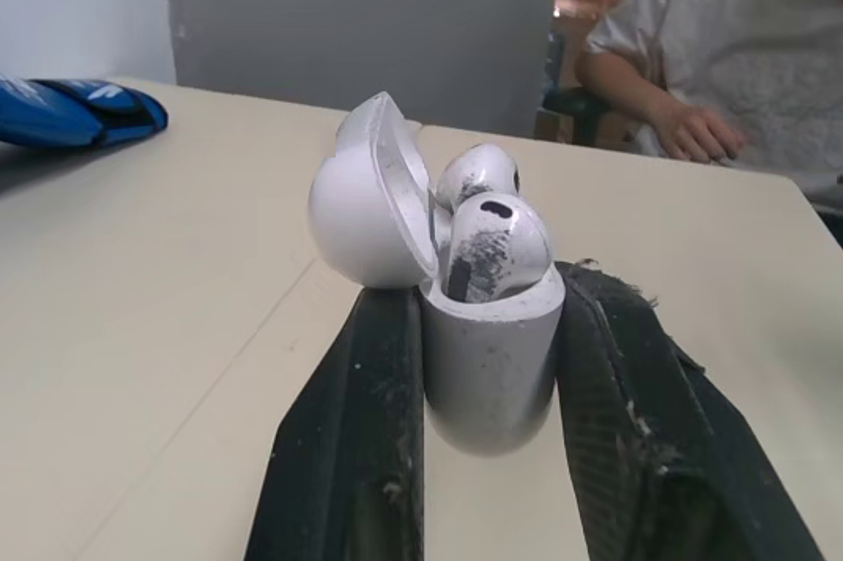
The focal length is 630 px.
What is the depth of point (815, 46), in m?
0.884
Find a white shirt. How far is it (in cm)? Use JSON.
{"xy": [728, 27], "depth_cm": 90.7}
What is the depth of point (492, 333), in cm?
7.5
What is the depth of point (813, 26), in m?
0.878
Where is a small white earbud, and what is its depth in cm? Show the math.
Position in the image: (501, 252)
Opposite edges: (449, 247), (550, 247)
Size in the image = 550 - 449 = 101 px
Real size ≈ 1.3 cm
Distance = focal length * real size / size in the image = 630 * 1.3 / 101 = 8.1 cm
